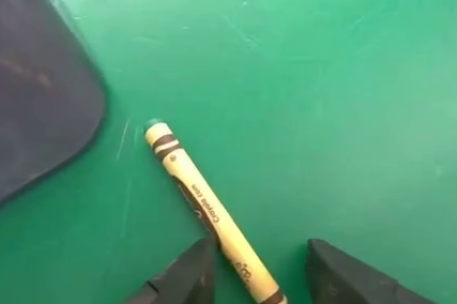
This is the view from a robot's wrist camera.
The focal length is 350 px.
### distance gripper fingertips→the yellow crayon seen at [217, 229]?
I estimate 1.6 centimeters.

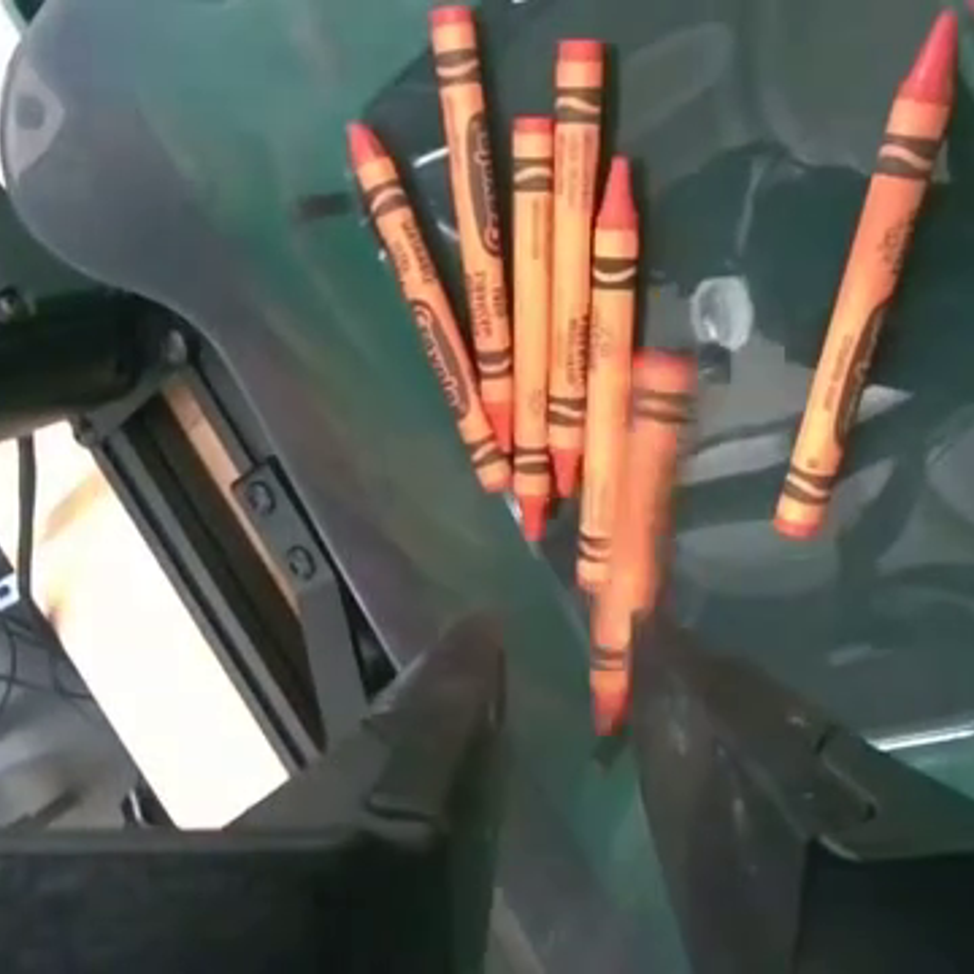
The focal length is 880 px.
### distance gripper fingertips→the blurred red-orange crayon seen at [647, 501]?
I estimate 9.0 centimeters.

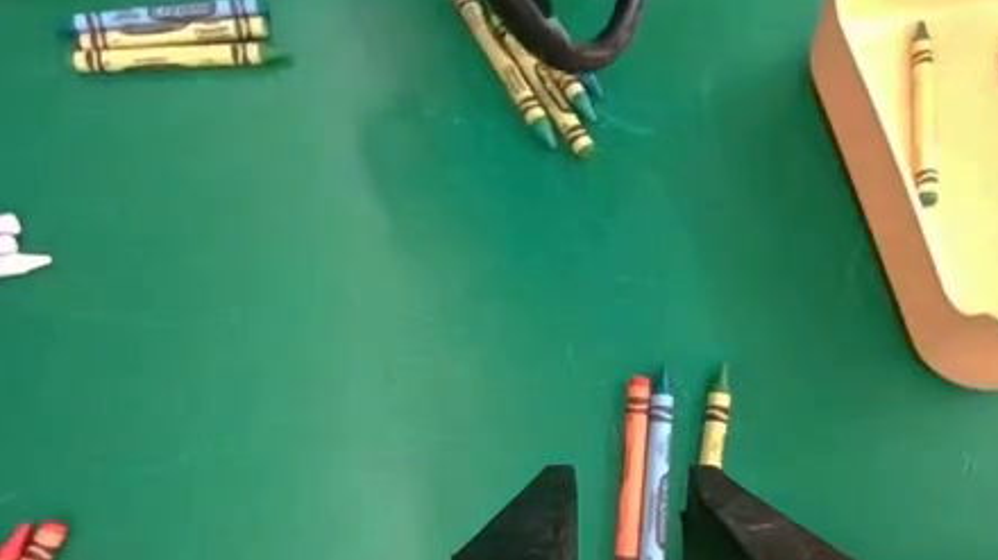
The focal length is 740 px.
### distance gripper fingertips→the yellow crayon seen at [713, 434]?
I estimate 18.4 centimeters.

